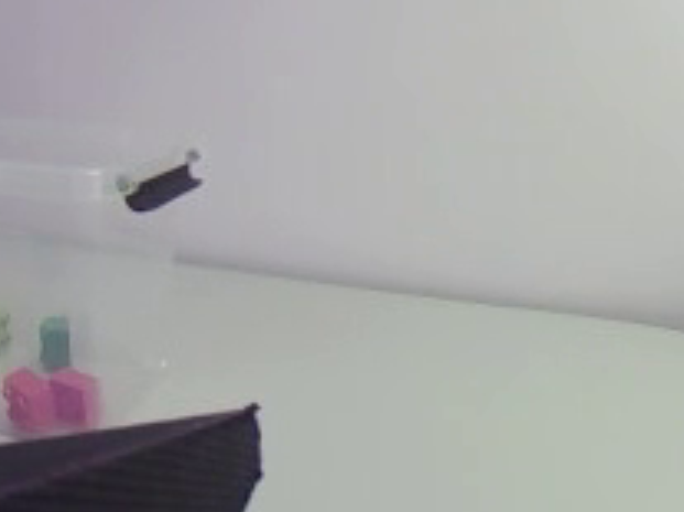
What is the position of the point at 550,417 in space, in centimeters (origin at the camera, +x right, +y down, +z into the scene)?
(15.3, 12.3, 53.9)

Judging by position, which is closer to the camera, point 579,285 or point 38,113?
point 579,285

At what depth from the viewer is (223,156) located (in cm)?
82.2

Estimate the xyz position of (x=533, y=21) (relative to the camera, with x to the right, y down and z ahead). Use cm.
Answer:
(18.9, -24.0, 72.2)

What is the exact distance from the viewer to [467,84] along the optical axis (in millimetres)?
752

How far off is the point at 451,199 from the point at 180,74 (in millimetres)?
330

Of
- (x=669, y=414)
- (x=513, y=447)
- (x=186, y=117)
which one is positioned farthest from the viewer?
(x=186, y=117)

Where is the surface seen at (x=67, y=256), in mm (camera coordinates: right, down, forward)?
(-158, 1, 410)

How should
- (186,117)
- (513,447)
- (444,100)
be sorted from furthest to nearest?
(186,117)
(444,100)
(513,447)

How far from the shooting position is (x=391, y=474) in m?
0.45

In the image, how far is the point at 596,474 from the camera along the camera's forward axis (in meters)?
0.46

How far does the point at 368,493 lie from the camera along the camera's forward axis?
1.418ft

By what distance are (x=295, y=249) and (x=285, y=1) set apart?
26.9cm

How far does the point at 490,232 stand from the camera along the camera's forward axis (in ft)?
2.59

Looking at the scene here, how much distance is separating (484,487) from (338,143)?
447mm

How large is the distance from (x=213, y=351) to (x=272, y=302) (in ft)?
0.45

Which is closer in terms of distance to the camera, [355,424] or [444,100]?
[355,424]

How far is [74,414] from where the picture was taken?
17.87 inches

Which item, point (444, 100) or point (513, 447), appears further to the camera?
point (444, 100)

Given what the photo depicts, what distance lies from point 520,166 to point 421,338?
0.22m

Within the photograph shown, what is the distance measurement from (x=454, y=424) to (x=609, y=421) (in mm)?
122

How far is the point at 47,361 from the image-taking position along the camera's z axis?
0.43 metres

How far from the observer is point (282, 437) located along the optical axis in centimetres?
49.0
